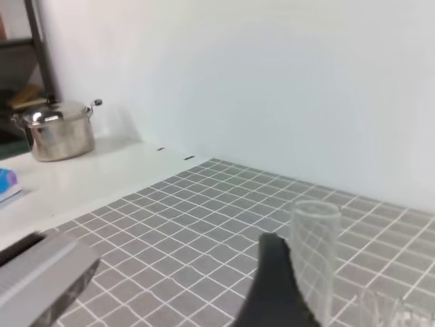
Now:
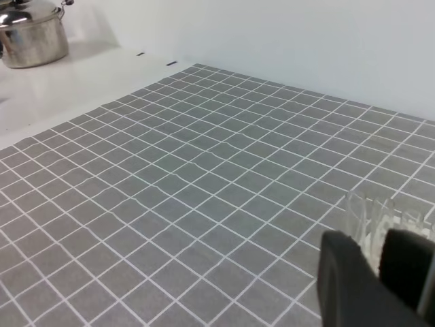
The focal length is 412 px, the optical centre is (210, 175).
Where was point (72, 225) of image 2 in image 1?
[88, 318]
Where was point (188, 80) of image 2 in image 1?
[204, 174]
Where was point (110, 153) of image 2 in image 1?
[128, 244]
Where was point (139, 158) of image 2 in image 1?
[156, 249]
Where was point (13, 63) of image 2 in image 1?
[42, 156]
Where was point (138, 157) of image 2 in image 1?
[155, 249]
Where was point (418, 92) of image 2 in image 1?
[426, 188]
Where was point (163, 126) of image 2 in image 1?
[180, 218]
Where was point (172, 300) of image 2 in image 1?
out of view
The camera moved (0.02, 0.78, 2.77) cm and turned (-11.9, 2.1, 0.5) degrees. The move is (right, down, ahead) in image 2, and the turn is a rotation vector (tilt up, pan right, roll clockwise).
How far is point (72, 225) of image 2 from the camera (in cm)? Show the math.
In image 1: (88, 318)
Lens distortion: small
Without the rotation = (88, 318) rotated by (11.9, -2.1, -0.5) degrees = (79, 229)
Disparity in x = 79 - 72 = 7 px, too small to triangulate
Depth by eye: about 55.1 cm
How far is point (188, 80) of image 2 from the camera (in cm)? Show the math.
In image 1: (204, 174)
Lens distortion: small
Without the rotation = (204, 174) rotated by (11.9, -2.1, -0.5) degrees = (188, 87)
Disparity in y = 87 - 80 = 7 px, too small to triangulate
Depth by eye: about 96.2 cm
